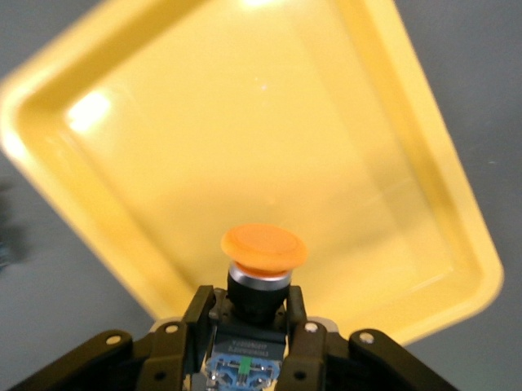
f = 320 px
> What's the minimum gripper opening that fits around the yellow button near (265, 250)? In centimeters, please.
3.7 centimeters.
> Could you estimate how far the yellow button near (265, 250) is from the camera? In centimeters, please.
13.5 centimeters.
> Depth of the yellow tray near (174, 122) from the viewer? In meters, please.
0.234 meters.
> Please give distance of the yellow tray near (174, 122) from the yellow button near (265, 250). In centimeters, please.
14.3 centimeters.
